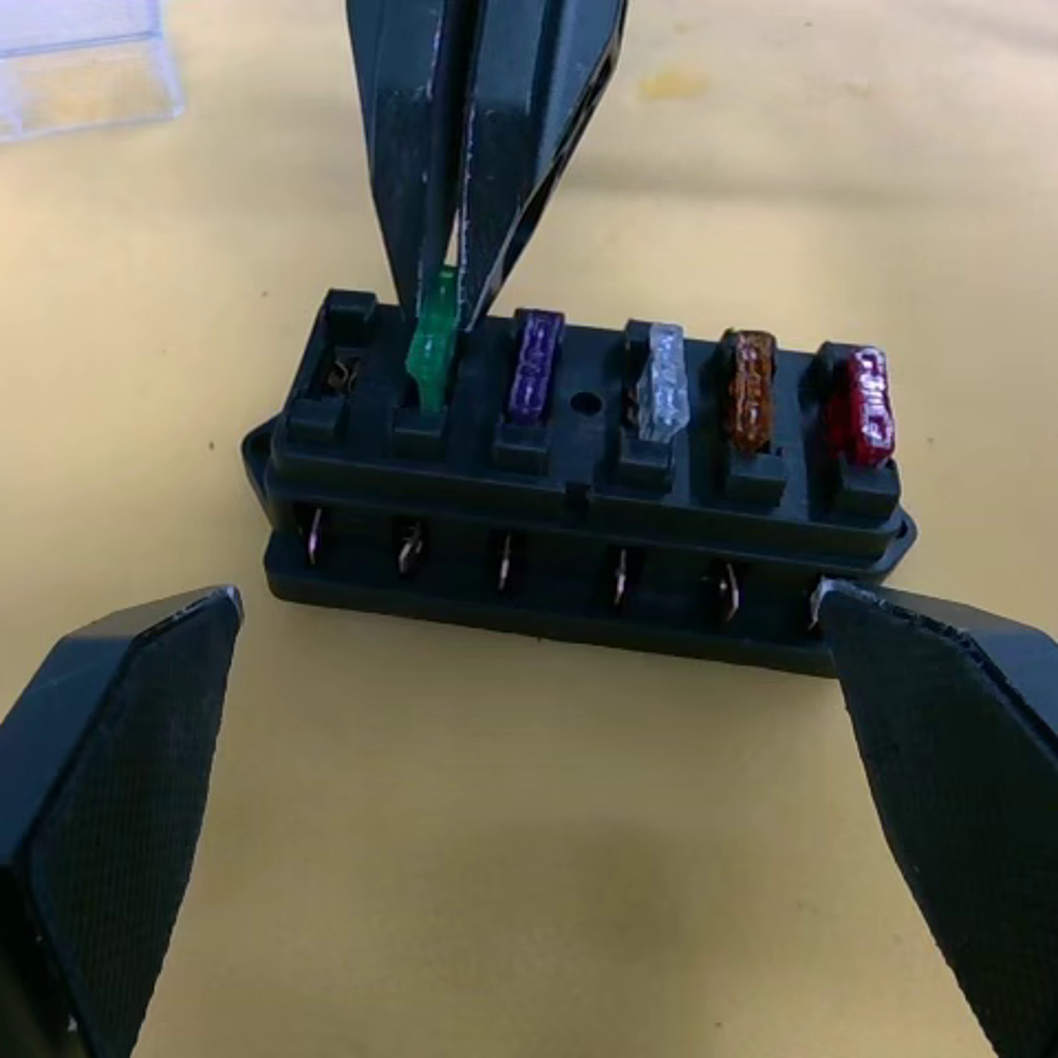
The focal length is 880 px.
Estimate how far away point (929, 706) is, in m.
0.079
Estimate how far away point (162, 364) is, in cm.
17.7
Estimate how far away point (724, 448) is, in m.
0.124
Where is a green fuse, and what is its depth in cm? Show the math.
Location: (430, 344)
Opposite edges: (419, 407), (449, 264)
Apparent span = sqrt((449 - 419)^2 + (407 - 264)^2) = 146 px
Actual span ≈ 2.1 cm
Distance from the camera = focal length * actual span / apparent span = 880 * 2.1 / 146 = 12.7 cm
